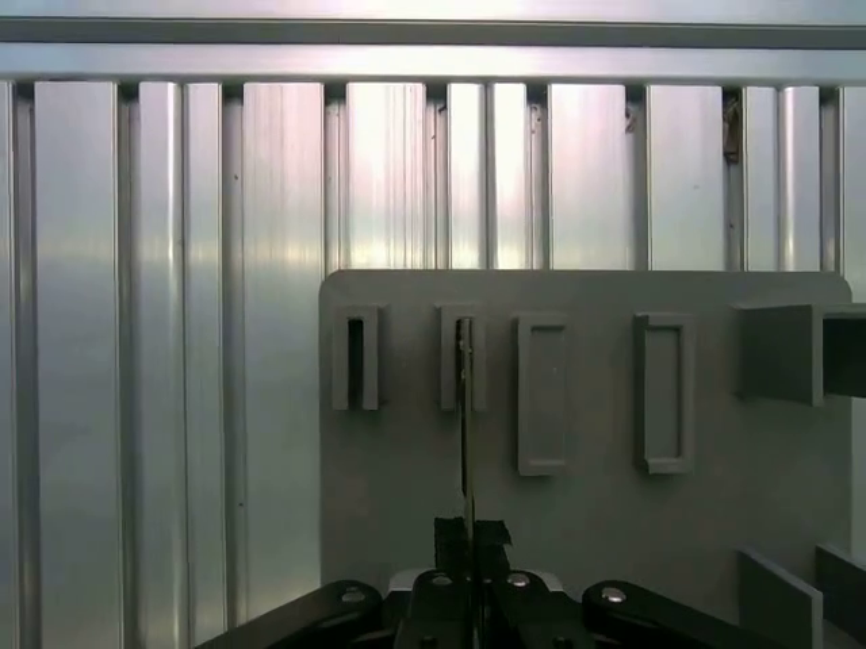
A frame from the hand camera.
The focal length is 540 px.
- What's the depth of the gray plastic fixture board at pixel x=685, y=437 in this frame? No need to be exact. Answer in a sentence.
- It's about 194 mm away.
